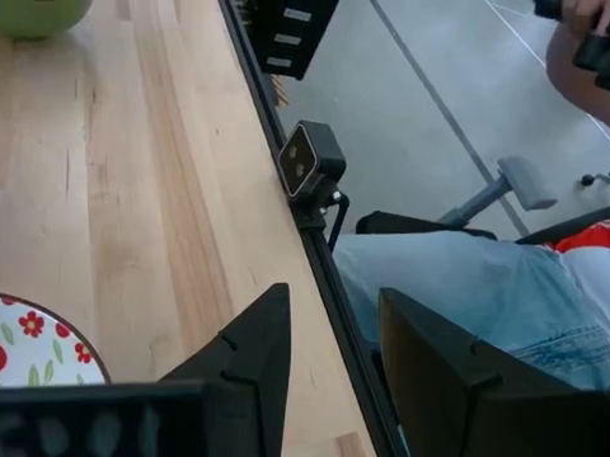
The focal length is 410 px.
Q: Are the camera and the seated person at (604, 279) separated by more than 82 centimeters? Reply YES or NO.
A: NO.
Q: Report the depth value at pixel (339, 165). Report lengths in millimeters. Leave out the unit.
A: 293
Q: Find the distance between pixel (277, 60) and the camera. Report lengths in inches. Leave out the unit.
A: 27.4
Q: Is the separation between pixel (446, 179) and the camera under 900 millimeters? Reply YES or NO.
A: NO.
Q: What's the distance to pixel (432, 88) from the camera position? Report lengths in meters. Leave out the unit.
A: 2.261
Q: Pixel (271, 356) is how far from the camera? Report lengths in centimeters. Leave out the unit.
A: 7.1
